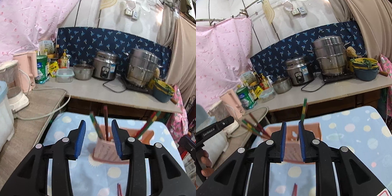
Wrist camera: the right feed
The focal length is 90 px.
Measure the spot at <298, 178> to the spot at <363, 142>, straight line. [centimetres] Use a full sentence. The direct distance between the spot at <298, 178> and the spot at <363, 142> works out to 26.6 cm.
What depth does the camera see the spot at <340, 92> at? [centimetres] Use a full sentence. The spot at <340, 92> is at a depth of 54.5 cm.
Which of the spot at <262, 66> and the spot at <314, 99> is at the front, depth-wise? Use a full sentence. Comparing the spot at <262, 66> with the spot at <314, 99>, the nearer to the camera is the spot at <314, 99>.
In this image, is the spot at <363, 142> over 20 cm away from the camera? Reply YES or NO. YES
